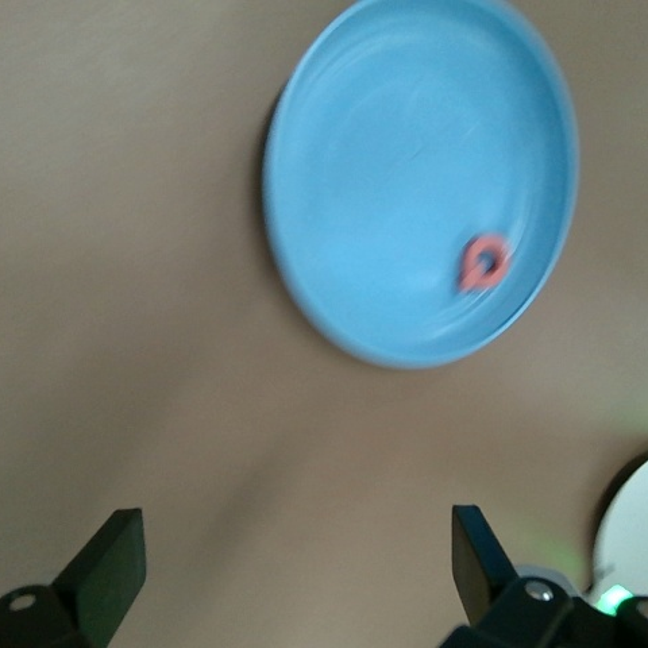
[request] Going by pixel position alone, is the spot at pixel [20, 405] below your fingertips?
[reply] no
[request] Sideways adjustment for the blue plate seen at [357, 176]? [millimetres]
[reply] 25 millimetres to the right
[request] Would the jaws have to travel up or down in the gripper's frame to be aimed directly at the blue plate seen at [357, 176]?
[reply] up
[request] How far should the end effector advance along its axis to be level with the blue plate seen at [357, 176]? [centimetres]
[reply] approx. 13.5 centimetres
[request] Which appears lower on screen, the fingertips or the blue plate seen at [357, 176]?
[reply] the fingertips
